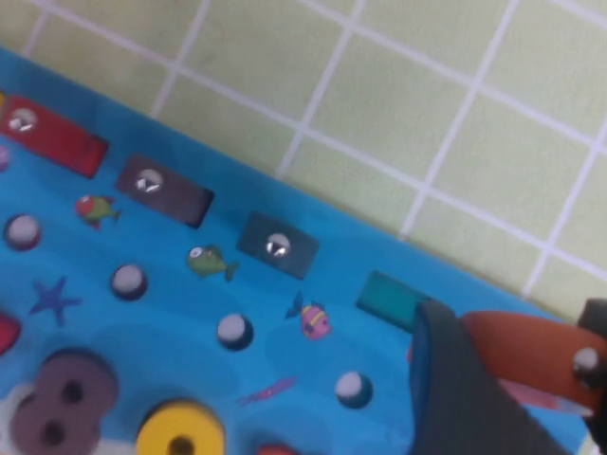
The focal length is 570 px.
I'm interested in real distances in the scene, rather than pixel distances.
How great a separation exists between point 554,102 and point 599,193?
0.036 m

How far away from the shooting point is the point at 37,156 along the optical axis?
19.2 centimetres

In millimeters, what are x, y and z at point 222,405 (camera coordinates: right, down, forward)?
(-25, 58, 195)

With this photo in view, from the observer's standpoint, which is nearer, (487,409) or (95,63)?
(487,409)

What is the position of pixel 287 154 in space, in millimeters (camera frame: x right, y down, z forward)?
(-3, -28, 200)

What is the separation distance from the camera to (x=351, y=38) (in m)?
0.200

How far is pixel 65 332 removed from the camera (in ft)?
0.637

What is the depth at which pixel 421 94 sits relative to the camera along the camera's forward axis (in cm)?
20.1

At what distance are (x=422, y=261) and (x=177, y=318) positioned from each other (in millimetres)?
86

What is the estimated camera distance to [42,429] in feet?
0.625

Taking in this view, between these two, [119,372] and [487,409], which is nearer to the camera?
[487,409]

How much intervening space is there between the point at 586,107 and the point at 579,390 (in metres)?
0.135

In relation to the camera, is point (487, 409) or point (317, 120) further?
point (317, 120)

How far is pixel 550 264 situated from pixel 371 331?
6.8cm

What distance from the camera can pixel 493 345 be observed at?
4.01 inches

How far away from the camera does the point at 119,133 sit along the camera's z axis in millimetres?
193

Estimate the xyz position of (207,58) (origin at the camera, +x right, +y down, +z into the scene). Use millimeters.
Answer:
(-31, -61, 199)

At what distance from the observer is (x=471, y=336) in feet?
0.317

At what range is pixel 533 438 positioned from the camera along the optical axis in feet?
0.223

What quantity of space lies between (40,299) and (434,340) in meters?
0.146

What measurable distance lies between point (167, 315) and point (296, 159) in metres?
0.070
